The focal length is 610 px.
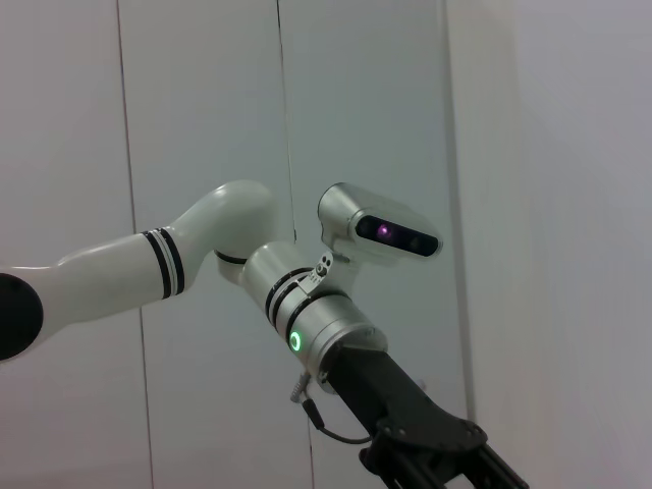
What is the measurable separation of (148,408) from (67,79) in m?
0.768

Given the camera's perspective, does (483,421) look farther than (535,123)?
Yes

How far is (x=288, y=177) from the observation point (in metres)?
1.393

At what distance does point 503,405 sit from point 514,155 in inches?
19.34

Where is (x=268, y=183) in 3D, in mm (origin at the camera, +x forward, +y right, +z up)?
(1396, -146, 142)

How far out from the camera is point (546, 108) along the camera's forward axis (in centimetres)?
88.9

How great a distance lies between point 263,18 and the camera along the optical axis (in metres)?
1.376

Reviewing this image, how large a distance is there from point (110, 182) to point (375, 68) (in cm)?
64.6

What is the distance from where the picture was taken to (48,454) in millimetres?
1463

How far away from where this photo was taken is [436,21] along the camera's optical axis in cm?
137.4

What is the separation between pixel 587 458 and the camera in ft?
2.904

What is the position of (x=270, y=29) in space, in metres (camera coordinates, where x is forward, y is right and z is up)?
(1.377, -0.138, 0.483)

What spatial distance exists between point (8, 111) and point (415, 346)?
104.9 cm

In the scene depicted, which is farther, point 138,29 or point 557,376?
point 138,29

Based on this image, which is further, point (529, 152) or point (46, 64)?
point (46, 64)

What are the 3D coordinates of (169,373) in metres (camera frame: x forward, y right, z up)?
(1.449, -0.381, -0.297)

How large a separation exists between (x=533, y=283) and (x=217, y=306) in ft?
2.374

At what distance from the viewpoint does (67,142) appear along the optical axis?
138.3 centimetres

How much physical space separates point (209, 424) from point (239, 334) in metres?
0.230

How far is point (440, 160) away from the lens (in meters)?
1.386

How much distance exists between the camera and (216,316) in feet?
4.663
